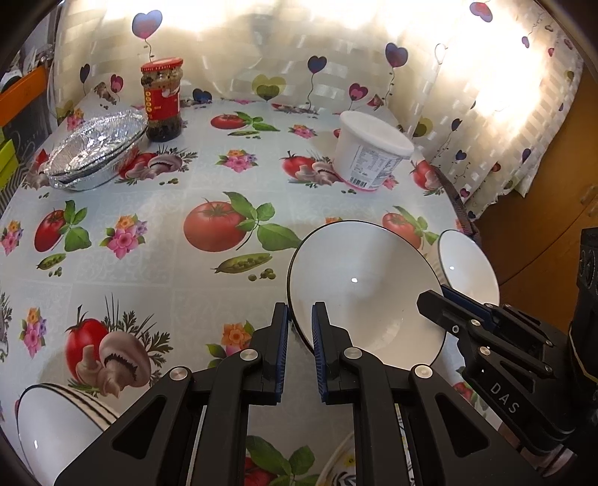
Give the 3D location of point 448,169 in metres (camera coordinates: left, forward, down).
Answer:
(-0.571, 0.690, -0.308)

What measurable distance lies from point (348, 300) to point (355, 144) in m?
0.213

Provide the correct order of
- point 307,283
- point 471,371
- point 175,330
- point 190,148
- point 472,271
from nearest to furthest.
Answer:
point 471,371, point 307,283, point 175,330, point 472,271, point 190,148

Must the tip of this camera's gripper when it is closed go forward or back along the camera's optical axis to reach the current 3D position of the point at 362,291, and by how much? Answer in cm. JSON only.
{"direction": "forward", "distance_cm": 4.3}

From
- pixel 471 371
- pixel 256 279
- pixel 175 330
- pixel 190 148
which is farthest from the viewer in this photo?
pixel 190 148

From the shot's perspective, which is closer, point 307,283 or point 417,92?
point 307,283

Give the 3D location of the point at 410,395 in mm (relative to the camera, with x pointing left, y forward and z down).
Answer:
(-39, 60, 50)

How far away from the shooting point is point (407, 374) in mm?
68

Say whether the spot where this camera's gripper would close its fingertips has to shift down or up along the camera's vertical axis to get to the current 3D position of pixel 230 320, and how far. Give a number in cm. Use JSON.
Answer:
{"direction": "down", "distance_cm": 2.4}

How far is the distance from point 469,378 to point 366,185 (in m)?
0.296

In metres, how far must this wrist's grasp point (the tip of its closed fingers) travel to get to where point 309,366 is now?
0.080

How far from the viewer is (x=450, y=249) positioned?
0.238 meters

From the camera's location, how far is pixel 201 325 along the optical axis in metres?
0.175

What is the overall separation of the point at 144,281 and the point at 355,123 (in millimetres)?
318

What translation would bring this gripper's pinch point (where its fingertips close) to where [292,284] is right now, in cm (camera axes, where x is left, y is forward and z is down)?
(0.3, -0.3, -1.6)

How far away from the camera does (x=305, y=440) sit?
139 mm

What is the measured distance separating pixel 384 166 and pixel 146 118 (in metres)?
0.355

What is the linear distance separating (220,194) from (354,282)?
18.6 centimetres

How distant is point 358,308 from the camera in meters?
0.170

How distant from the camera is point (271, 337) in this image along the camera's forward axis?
9.1 cm

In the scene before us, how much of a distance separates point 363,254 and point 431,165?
626 mm

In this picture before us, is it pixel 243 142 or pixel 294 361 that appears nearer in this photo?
pixel 294 361

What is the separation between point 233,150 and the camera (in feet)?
1.034

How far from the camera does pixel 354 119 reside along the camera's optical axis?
285mm

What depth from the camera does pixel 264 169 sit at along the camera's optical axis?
1.000 feet

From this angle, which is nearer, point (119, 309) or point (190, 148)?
point (119, 309)

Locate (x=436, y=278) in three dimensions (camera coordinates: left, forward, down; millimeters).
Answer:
(-108, 154, 22)
